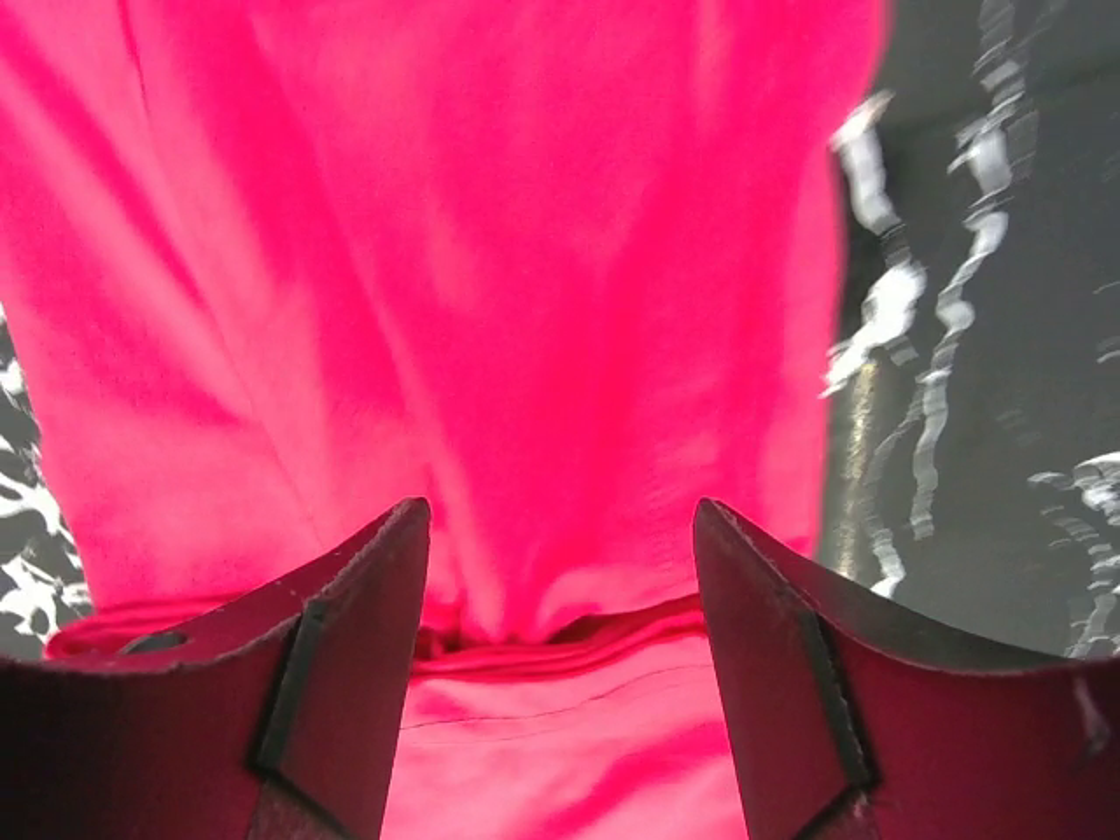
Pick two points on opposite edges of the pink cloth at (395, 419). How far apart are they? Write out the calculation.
True span ≈ 21.6 cm
Opposite edges: (41, 419), (823, 419)
Span in pixels = 823 − 41 = 782 px
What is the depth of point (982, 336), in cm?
18.6
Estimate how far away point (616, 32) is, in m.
0.16
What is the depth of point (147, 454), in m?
0.19
